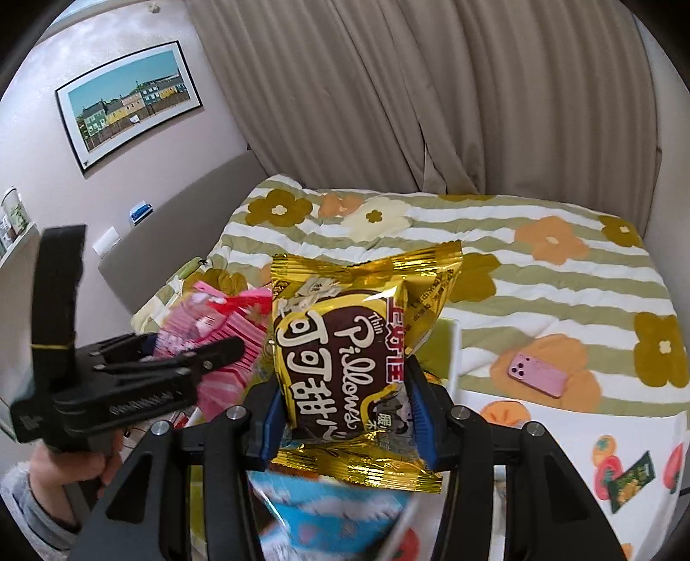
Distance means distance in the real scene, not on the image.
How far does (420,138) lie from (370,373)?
3.932 feet

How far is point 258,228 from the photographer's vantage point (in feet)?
3.463

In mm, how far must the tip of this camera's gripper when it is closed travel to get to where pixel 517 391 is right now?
500

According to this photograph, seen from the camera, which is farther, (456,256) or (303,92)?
(303,92)

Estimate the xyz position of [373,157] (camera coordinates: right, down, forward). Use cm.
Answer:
(14.5, -69.1, 120.9)

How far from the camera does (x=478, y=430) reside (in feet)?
0.212

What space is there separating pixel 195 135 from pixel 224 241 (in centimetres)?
65.2

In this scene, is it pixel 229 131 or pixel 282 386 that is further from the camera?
pixel 229 131

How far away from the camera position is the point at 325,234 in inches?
40.97

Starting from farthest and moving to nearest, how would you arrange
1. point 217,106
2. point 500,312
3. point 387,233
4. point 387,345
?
point 217,106 > point 387,233 > point 500,312 > point 387,345

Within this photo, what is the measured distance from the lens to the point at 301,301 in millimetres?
92

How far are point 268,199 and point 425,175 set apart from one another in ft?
2.433

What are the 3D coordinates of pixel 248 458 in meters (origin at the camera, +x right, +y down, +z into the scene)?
(-0.028, 0.047, 0.062)

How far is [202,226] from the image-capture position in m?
1.115

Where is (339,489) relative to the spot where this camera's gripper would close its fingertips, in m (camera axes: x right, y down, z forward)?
(-0.005, 0.102, 0.022)

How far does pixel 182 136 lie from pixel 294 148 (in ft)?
2.062

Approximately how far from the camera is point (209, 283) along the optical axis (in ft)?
2.894

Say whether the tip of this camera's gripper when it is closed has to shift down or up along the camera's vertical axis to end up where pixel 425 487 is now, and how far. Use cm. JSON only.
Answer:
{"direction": "down", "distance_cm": 5.9}

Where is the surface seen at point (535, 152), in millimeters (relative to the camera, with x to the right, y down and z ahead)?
(803, -597, 781)

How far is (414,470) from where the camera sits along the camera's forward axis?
10.4 centimetres

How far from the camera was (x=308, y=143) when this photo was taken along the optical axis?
1.259 m

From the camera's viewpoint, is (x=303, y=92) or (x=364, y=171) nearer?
(x=303, y=92)

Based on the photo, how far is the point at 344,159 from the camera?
50.51 inches

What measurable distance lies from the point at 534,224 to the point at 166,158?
1.598 meters

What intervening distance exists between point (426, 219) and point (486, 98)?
0.614 metres

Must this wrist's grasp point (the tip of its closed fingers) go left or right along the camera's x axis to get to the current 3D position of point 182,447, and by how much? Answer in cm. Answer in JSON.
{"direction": "left", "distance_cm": 5.2}

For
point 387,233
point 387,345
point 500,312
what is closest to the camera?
point 387,345
